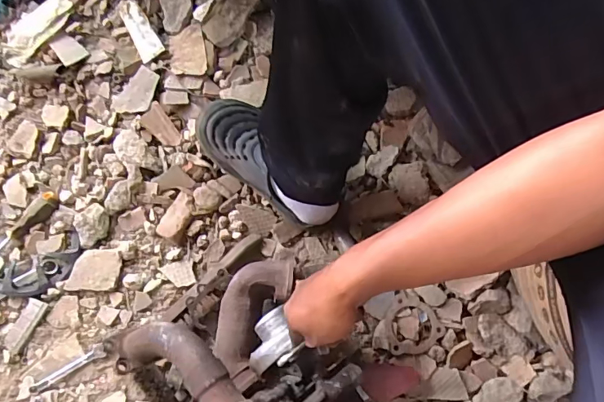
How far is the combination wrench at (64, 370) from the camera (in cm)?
70.7
